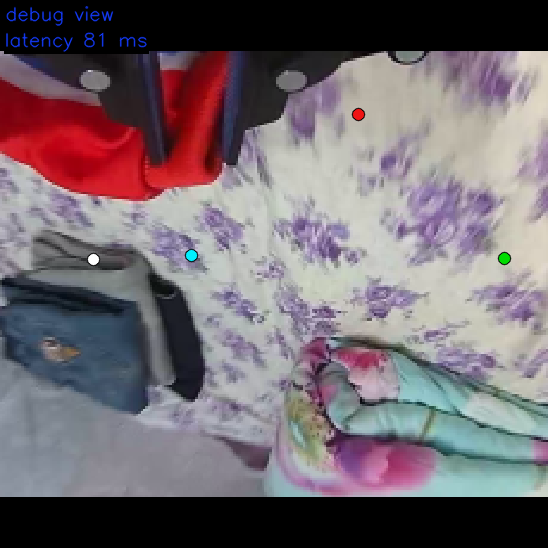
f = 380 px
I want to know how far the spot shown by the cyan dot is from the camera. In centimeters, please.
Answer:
The spot shown by the cyan dot sits about 38.0 cm away.
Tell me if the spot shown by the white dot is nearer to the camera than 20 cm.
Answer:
no
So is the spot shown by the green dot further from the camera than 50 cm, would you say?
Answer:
no
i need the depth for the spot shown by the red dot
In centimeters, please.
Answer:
Approximately 19.5 cm.
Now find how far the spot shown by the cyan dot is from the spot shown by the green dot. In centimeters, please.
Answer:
28.6 cm or so.
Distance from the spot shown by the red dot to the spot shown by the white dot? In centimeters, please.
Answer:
About 38.1 cm.
